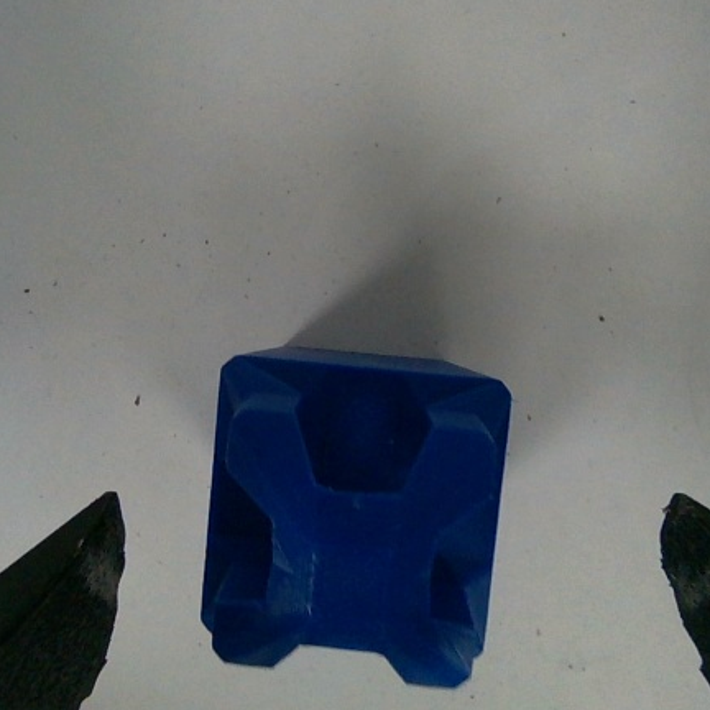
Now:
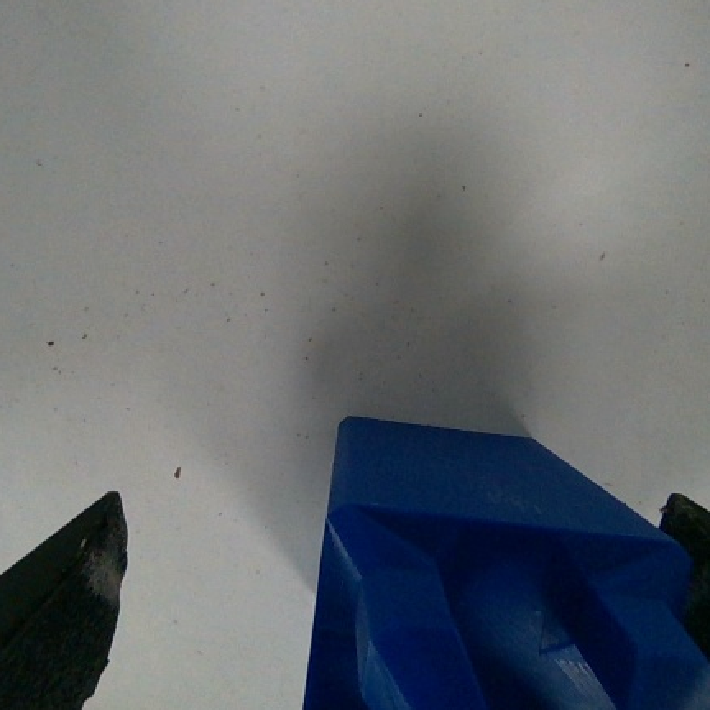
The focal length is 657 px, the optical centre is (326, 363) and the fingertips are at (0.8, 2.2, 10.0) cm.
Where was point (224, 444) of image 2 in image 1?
[177, 374]
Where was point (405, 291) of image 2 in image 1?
[329, 236]
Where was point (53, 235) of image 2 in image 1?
[28, 198]
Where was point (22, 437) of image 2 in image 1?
[2, 374]
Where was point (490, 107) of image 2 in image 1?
[397, 76]
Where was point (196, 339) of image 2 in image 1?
[151, 283]
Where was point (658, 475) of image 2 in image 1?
[557, 390]
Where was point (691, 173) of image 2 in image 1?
[571, 126]
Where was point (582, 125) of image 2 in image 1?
[477, 88]
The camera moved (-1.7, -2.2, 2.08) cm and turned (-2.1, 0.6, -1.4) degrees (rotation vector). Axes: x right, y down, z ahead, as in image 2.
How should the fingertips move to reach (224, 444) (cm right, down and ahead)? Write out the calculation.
Same point in image 1: (177, 374)
Lens distortion: small
Corrected for the turn = (177, 374) rotated by (2.1, -0.6, 1.4) degrees = (170, 346)
Shift in y = 346 − 444 = -98 px
Pixels from centre = 346 − 363 = -17 px
Depth = (focal length × move down − pixels from centre × move ahead) / shift = (657 × (-2.2) − (-17) × 2.08) / (-98) = (-1445.4 − (-35.36)) / (-98) = -1410.04 / (-98) = 14.4 cm
Right of the camera = (x − centre x) × depth / focal length = (224 − 326) × 14.4 / 657 = -2.2 cm
Down from the camera = (y − centre y) × depth / focal length = (444 − 363) × 14.4 / 657 = 1.8 cm
Offset = (right, down, depth) − fingertips = (-2.2, 1.8, 14.4) − (0.8, 2.2, 10.0) = (-3.0, -0.4, 4.4) cm
Between the fingers? no
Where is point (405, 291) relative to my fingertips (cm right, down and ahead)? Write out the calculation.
Same point in image 1: (329, 236)
Lens distortion: small
Corrected for the turn = (329, 236) rotated by (2.1, -0.6, 1.4) degrees = (326, 211)
Shift in y = 211 − 291 = -80 px
Pixels from centre = 211 − 363 = -152 px
Depth = (focal length × move down − pixels from centre × move ahead) / shift = (657 × (-2.2) − (-152) × 2.08) / (-80) = (-1445.4 − (-316.16)) / (-80) = -1129.24 / (-80) = 14.1 cm
Right of the camera = (x − centre x) × depth / focal length = (405 − 326) × 14.1 / 657 = 1.7 cm
Down from the camera = (y − centre y) × depth / focal length = (291 − 363) × 14.1 / 657 = -1.5 cm
Offset = (right, down, depth) − fingertips = (1.7, -1.5, 14.1) − (0.8, 2.2, 10.0) = (0.9, -3.7, 4.1) cm
Between the fingers? no
